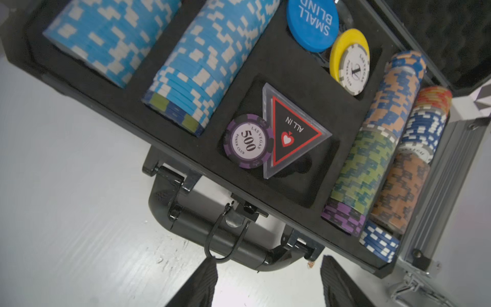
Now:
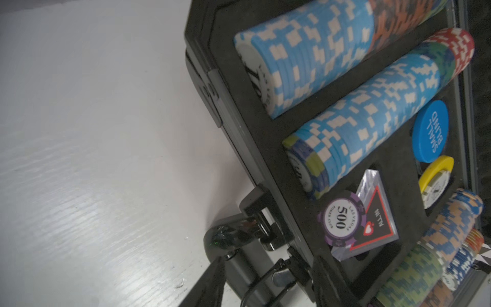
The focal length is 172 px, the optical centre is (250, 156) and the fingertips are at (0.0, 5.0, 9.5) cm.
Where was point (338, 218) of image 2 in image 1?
[245, 142]
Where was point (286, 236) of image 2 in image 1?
[192, 176]
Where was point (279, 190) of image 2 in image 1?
[160, 140]
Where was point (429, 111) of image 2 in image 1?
out of view
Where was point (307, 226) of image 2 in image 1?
[209, 161]
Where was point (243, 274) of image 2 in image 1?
[199, 228]
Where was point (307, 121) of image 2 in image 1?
[155, 74]
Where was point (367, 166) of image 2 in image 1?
[249, 84]
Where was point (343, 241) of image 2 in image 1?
[259, 160]
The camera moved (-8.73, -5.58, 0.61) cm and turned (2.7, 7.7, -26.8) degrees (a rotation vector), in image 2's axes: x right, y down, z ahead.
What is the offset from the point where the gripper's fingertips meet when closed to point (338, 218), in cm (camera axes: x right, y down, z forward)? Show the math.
Same point in image 1: (245, 142)
Lens distortion: small
Without the rotation = (245, 142) rotated by (-2.7, -7.7, 26.8) degrees = (228, 144)
Parallax in x = 228 − 338 = -110 px
Pixels from centre = 228 − 250 = -22 px
Depth = (focal length × move right − pixels from centre × move ahead) / parallax = (172 × (-8.73) − (-22) × 0.61) / (-110) = (-1501.56 − (-13.42)) / (-110) = -1488.14 / (-110) = 13.5 cm
Right of the camera ≈ 6.9 cm
Down from the camera ≈ 4.5 cm
Offset = (right, down, depth) − fingertips = (6.9, 4.5, 13.5) − (0.0, 5.0, 9.5) = (6.9, -0.5, 4.0) cm
Would the fingertips close on that exact spot? no
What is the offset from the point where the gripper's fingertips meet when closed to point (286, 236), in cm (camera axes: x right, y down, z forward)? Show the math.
Same point in image 1: (192, 176)
Lens distortion: small
Without the rotation = (192, 176) rotated by (-2.7, -7.7, 26.8) degrees = (160, 150)
Parallax in x = 160 − 286 = -126 px
Pixels from centre = 160 − 250 = -90 px
Depth = (focal length × move right − pixels from centre × move ahead) / parallax = (172 × (-8.73) − (-90) × 0.61) / (-126) = (-1501.56 − (-54.9)) / (-126) = -1446.66 / (-126) = 11.5 cm
Right of the camera ≈ 2.4 cm
Down from the camera ≈ 5.0 cm
Offset = (right, down, depth) − fingertips = (2.4, 5.0, 11.5) − (0.0, 5.0, 9.5) = (2.4, 0.0, 2.0) cm
Would the fingertips close on that exact spot? no
